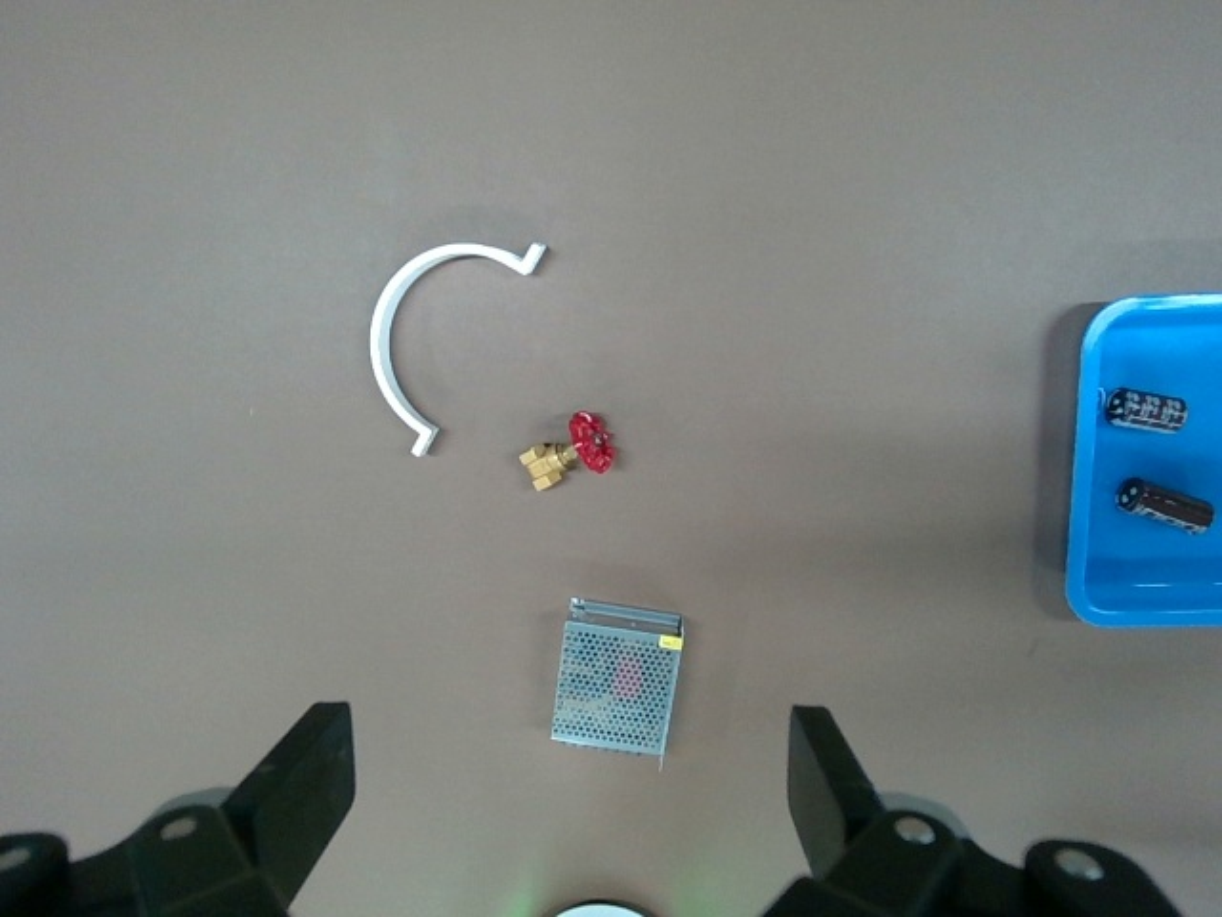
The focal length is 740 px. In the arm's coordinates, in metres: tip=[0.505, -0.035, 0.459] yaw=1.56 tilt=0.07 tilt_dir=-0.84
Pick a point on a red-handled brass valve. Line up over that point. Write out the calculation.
Red-handled brass valve: pixel (545, 459)
Going straight down, the gripper lands at: (632, 466)
Error right in the image ≈ -0.071 m
Error up in the image ≈ 0.010 m
Image right, in the arm's axes = (cos(yaw), sin(yaw)) = (cos(1.56), sin(1.56)) = (0.011, 1.000)
Image up, in the arm's axes = (-sin(yaw), cos(yaw)) = (-1.000, 0.011)
Move = error right × image right + error up × image up = -0.071 × (0.011, 1.000) + 0.010 × (-1.000, 0.011) = (-0.011, -0.071) m
New position = tip + move = (0.505, -0.035) + (-0.011, -0.071) = (0.494, -0.106) m
Distance to move = √((-0.011)² + (-0.071)²) = 0.072 m
Already lined up (within 0.02 m)? 0.072 ≥ 0.02, so no
